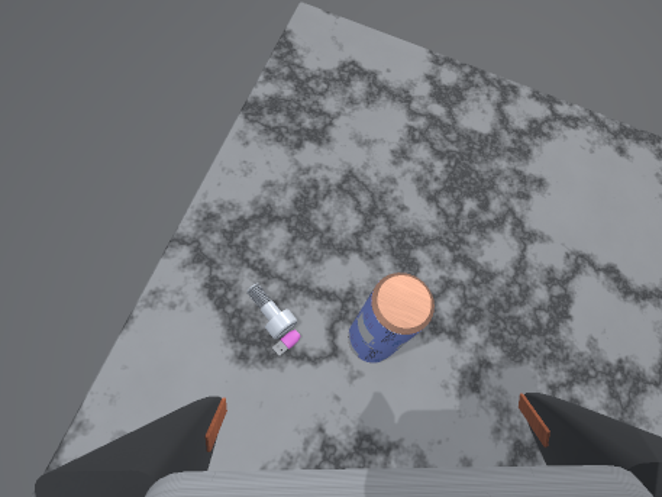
Operator question: is the bolt to the gripper's left in this view?

yes

How far off is point (390, 358) from whoever took this picture?

48.6 centimeters

Along the approach direction, how far is the bolt past the fingertips?

30.8 centimeters

so is the USB stick left of the tool tip or what

yes

With respect to the gripper, is the can located on the left or on the right?

right

Should you shift left or right to be lined up with point (519, 391)?

right

My fingers vs point (390, 358): how far apart, left to right?

right: 4.4 centimeters

move needed by the fingertips to reach point (202, 202), gripper frame

left: 16.8 centimeters; up: 0.7 centimeters; forward: 40.0 centimeters

